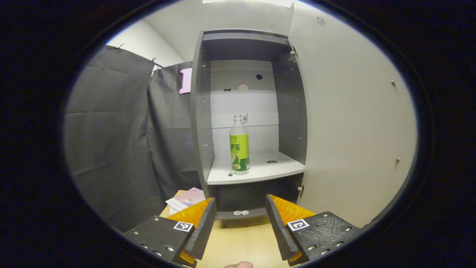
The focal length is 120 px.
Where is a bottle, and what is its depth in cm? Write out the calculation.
Position in the image: (238, 132)
Edge pixels: (230, 145), (248, 144)
Apparent size = √((248 − 230)² + (145 − 144)²) = 18 px
Actual size ≈ 6.0 cm
Depth = focal length × actual size / apparent size = 120 × 6.0 / 18 = 40.0 cm
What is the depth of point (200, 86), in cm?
35.0
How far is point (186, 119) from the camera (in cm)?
91.0
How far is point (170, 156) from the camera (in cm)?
85.4
